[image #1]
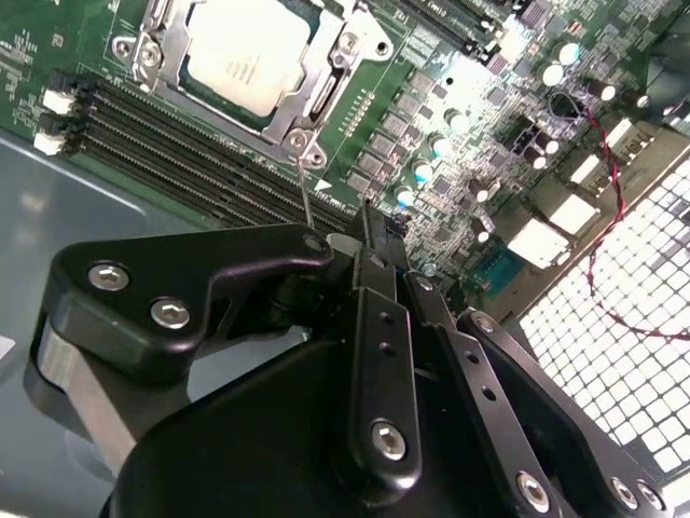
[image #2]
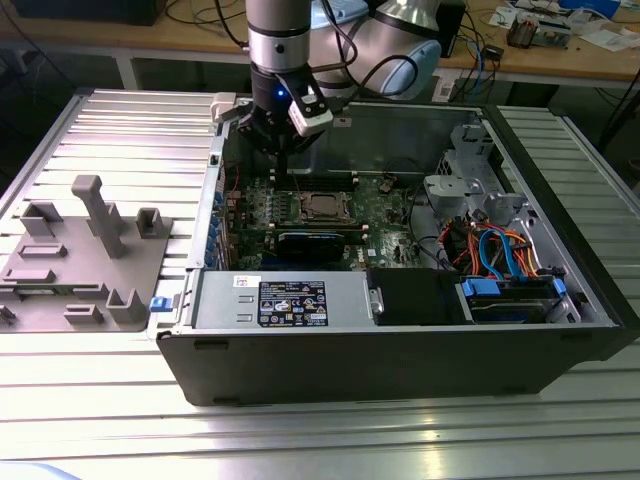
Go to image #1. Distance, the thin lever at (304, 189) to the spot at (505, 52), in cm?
10.3

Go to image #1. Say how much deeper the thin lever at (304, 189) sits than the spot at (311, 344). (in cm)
12.0

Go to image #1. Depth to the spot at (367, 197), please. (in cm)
21.1

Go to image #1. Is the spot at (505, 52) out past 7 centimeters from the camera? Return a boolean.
true

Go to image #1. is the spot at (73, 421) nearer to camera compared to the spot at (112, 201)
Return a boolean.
true

